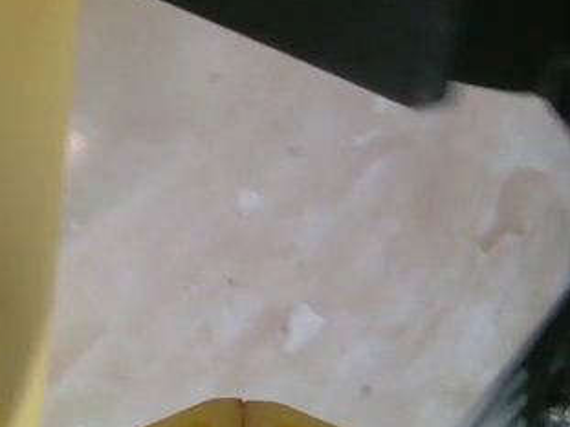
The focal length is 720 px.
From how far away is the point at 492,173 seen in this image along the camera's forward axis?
0.759 feet

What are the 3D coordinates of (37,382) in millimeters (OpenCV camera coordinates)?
(-41, 28, 119)

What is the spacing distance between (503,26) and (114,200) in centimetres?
7.0

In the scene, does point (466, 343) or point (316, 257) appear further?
point (466, 343)

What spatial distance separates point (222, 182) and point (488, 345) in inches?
6.56

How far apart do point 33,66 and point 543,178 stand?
0.21m

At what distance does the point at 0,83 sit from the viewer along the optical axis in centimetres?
9.8

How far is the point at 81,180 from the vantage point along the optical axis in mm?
114

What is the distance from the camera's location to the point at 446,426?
0.864ft

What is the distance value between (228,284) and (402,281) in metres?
0.07

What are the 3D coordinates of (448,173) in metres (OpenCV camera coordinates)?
(0.046, -0.012, 0.208)

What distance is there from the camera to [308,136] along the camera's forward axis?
0.509ft

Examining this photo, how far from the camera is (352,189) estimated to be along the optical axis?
174 mm

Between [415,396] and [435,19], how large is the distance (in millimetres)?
185

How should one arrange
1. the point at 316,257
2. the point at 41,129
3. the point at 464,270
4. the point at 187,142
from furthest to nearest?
the point at 464,270
the point at 316,257
the point at 187,142
the point at 41,129

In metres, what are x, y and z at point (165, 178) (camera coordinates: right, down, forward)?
(-0.021, -0.006, 0.127)

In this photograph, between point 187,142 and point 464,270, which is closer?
point 187,142

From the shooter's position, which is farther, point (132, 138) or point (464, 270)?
point (464, 270)

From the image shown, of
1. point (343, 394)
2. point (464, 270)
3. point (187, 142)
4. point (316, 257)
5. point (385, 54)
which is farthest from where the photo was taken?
point (464, 270)

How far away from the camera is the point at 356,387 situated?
0.20 metres

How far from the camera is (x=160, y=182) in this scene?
0.13 metres

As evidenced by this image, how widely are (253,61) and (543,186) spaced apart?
0.17 m

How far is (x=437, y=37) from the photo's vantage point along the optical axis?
0.231ft
